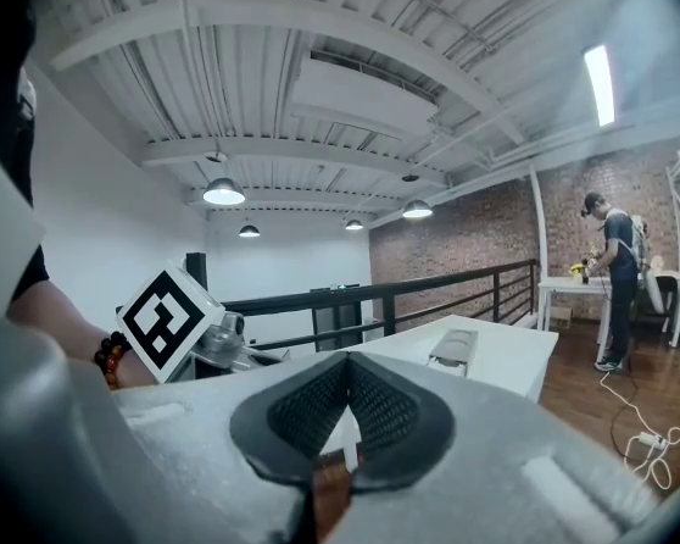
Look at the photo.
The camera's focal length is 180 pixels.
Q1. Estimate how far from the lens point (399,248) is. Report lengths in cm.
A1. approximately 526.3 centimeters

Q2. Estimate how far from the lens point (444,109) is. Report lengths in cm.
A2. approximately 155.4 centimeters

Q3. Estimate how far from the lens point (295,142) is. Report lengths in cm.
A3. approximately 223.8 centimeters

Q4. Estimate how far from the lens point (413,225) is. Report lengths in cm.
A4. approximately 459.8 centimeters

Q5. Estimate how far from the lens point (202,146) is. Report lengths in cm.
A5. approximately 181.9 centimeters

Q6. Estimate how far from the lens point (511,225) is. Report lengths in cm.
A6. approximately 230.3 centimeters

